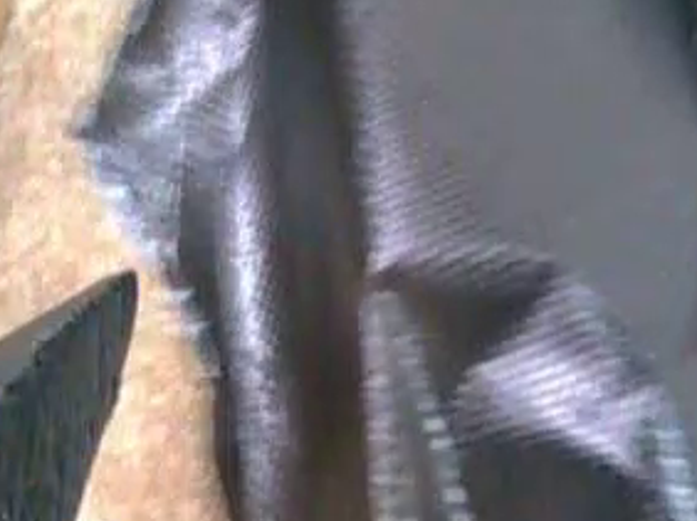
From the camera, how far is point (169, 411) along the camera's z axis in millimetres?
352

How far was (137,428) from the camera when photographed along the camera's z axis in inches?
13.63

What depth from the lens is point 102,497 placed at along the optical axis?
332 millimetres

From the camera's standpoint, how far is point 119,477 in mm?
337

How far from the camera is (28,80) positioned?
39.0 cm
